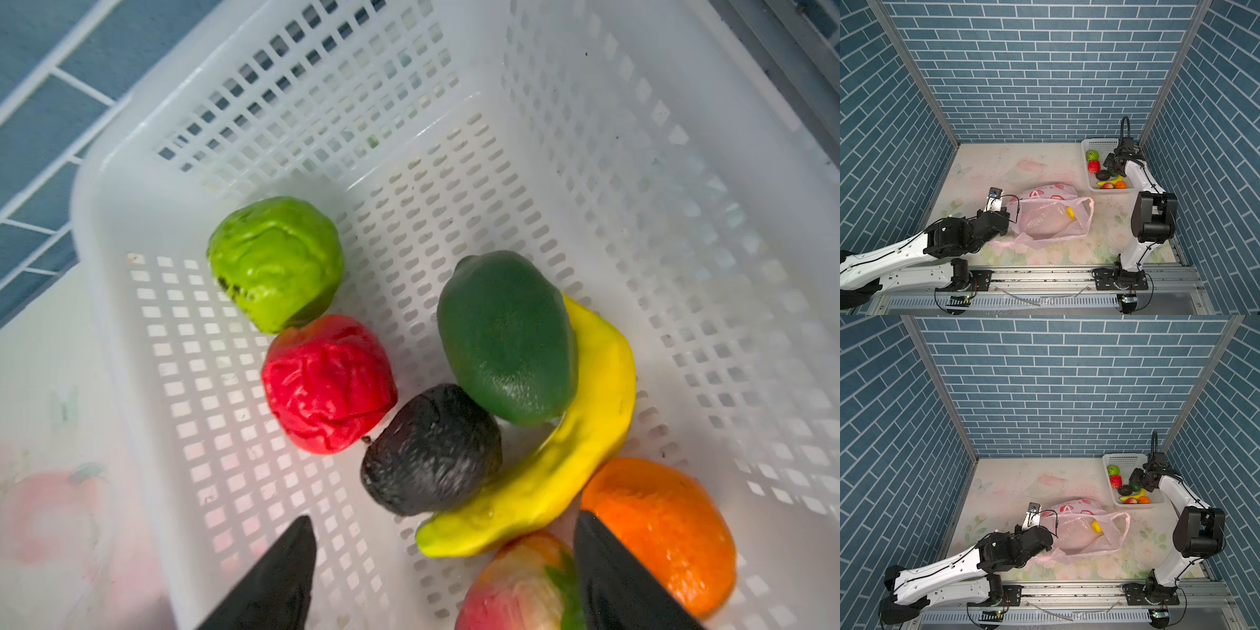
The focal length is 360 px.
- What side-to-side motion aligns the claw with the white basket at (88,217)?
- 18.1 cm left
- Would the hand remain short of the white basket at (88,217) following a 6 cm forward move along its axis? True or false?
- True
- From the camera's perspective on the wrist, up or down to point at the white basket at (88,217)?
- Up
